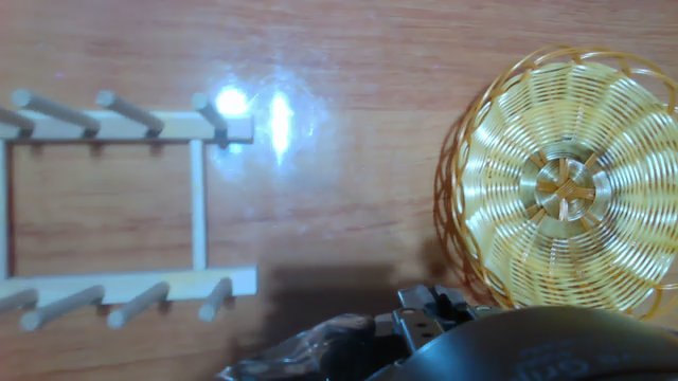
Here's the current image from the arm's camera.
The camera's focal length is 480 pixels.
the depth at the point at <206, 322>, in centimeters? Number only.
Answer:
35.5
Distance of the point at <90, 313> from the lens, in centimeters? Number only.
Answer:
34.4
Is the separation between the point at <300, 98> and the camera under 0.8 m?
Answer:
Yes.
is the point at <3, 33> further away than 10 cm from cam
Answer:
Yes.
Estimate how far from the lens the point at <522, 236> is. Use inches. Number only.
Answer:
14.8
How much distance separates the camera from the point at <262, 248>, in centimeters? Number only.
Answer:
36.1
